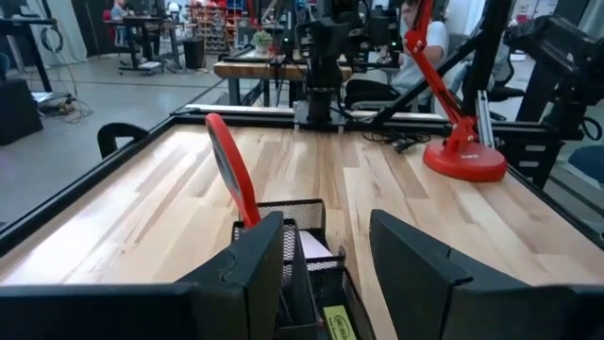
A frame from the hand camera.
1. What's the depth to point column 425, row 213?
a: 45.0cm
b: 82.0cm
a
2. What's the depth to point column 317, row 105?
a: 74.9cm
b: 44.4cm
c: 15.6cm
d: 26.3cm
a
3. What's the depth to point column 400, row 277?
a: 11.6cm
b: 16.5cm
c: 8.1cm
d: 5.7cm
c
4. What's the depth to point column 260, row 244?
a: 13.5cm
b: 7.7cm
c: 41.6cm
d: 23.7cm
b
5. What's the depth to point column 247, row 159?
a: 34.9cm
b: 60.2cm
b
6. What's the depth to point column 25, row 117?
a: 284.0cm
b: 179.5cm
a
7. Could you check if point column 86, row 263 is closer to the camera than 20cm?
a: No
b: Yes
a
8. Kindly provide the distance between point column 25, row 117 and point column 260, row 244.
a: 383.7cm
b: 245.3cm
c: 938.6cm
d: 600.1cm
a
